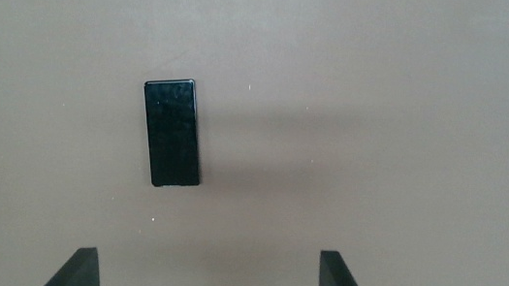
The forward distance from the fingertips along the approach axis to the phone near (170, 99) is 15 inches.
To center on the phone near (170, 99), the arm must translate left.
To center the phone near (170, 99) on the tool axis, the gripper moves 3 inches left and 2 inches up.
